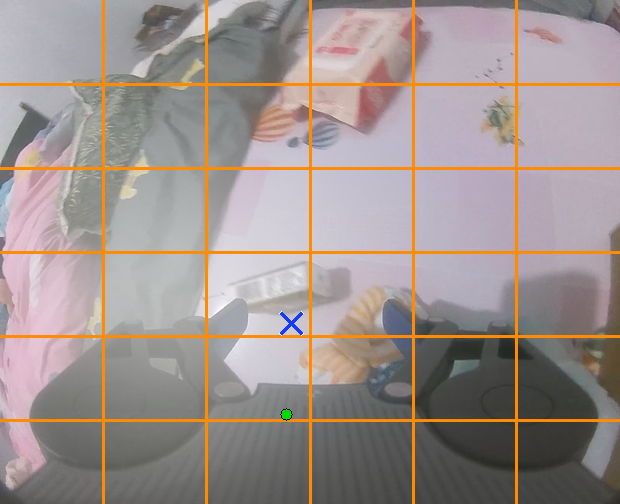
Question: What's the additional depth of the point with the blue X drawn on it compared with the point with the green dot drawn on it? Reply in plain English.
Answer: The point with the blue X drawn on it sits 20.7 centimeters further back.

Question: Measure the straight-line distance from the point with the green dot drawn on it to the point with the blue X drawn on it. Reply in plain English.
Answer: Somewhere around 21.2 centimeters.

